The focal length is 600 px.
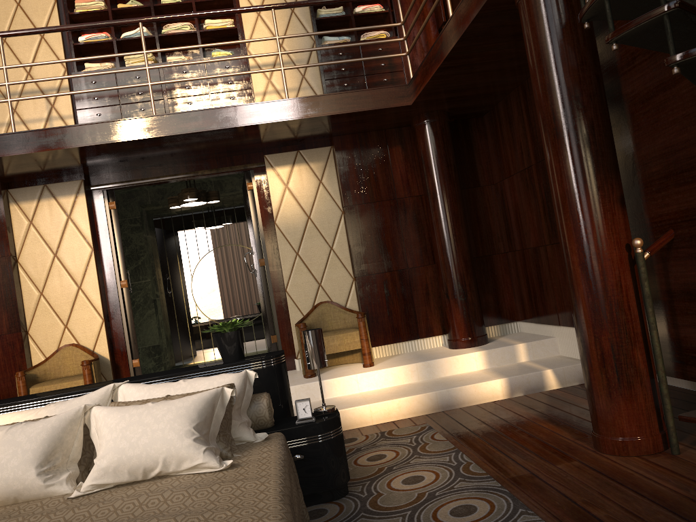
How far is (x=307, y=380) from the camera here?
451 centimetres

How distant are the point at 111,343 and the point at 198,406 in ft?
10.4

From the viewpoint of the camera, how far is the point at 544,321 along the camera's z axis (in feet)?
15.5

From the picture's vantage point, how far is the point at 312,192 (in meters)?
5.20

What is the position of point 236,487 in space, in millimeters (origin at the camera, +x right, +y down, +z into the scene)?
(-342, 699, 1858)

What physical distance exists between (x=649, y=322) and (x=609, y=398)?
1.25 feet

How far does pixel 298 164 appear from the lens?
5.20 metres

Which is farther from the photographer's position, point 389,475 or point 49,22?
point 49,22

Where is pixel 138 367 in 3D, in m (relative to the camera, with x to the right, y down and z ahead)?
(-1.77, 0.90, 5.11)

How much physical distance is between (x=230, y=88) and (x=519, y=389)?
341cm

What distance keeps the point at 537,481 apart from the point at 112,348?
3.74 m

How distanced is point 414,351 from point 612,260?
2657 millimetres

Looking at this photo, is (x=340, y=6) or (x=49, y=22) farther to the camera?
(x=340, y=6)

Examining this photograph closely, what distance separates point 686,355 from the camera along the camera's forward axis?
266 cm

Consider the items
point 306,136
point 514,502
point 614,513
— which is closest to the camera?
point 614,513

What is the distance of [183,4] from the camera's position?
532 cm

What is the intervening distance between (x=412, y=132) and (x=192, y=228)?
3003mm

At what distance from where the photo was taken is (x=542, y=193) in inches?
174

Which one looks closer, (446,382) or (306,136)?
(446,382)

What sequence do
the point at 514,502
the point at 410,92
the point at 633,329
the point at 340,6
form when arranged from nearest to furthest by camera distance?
1. the point at 514,502
2. the point at 633,329
3. the point at 410,92
4. the point at 340,6

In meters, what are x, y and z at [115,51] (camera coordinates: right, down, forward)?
(-1.99, -1.80, 5.18)

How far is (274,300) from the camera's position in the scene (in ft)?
17.3

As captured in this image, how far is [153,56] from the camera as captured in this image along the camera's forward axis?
5.32 metres
